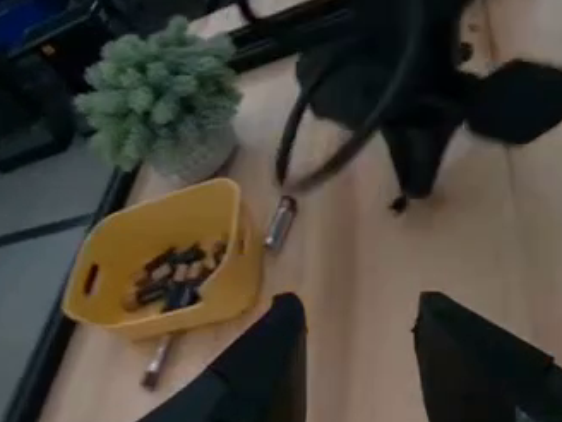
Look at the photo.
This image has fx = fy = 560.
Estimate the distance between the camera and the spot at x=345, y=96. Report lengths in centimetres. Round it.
Depth: 31 centimeters.
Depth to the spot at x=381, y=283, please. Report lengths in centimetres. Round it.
38 centimeters.
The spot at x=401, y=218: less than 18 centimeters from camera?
no
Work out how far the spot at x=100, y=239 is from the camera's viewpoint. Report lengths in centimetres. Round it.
I'd estimate 48 centimeters.
